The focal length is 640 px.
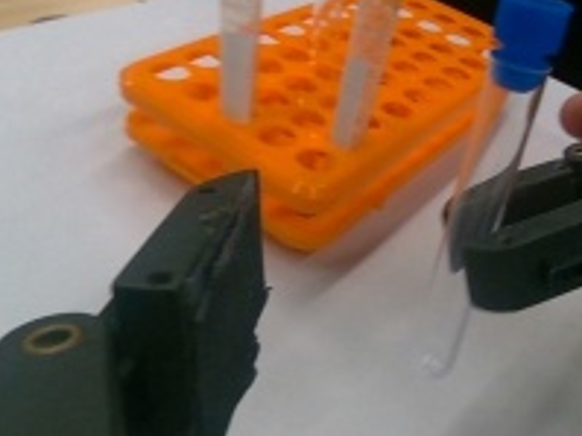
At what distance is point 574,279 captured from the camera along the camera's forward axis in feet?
0.52

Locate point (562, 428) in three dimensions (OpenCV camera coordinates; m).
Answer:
(0.108, 0.084, 0.242)

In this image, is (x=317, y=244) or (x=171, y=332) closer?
(x=171, y=332)

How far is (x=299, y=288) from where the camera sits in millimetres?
284

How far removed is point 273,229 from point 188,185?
6.3 cm

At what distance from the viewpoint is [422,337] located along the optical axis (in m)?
0.27

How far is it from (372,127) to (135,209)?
0.389 feet

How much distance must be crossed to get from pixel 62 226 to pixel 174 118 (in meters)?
0.07

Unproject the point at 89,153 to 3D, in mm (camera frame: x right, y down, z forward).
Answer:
(-100, -33, 334)

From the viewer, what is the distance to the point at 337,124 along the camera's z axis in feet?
0.92

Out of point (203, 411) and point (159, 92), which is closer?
point (203, 411)

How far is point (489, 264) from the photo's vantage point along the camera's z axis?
15.6cm

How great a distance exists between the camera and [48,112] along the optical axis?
0.36 m

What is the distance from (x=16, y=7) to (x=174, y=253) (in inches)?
18.38

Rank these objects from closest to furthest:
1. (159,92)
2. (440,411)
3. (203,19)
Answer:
(440,411) → (159,92) → (203,19)

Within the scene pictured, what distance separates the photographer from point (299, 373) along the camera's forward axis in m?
0.25

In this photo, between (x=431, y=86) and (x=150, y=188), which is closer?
(x=150, y=188)

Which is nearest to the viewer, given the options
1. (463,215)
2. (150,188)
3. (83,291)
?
(463,215)

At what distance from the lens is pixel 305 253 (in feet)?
0.98

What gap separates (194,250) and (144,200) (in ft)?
0.78

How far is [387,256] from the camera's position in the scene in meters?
0.31

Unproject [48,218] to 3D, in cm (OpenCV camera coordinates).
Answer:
(-10.6, 0.0, 29.6)

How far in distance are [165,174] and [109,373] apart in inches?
10.55
